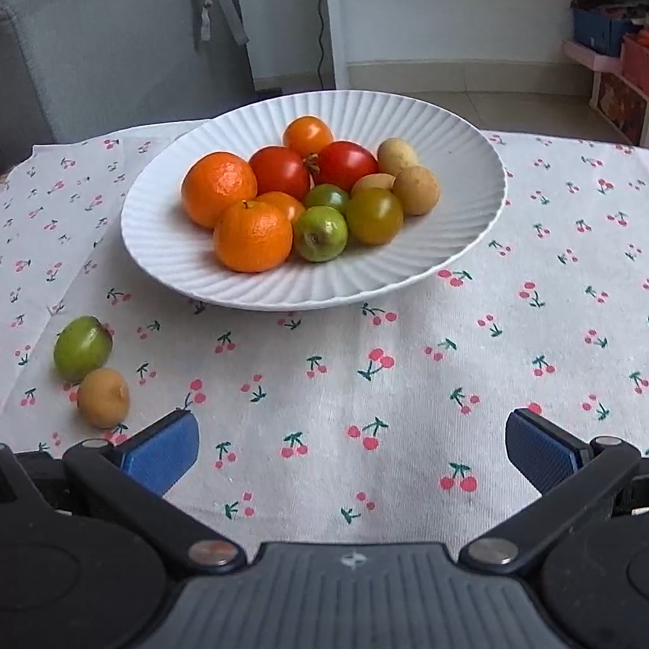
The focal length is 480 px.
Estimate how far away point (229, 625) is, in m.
0.04
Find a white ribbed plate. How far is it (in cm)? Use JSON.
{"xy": [165, 242], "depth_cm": 23.1}
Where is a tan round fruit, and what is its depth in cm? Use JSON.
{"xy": [418, 187], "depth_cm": 23.1}
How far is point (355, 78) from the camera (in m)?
1.21
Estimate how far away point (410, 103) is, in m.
0.30
